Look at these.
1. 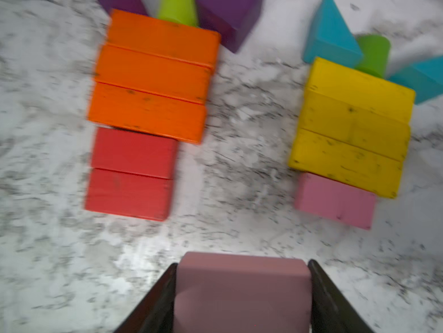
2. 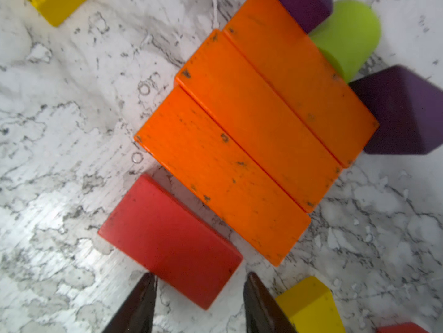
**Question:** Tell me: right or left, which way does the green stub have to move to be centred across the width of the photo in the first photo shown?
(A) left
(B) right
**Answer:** (A)

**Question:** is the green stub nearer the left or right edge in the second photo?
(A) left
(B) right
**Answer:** (B)

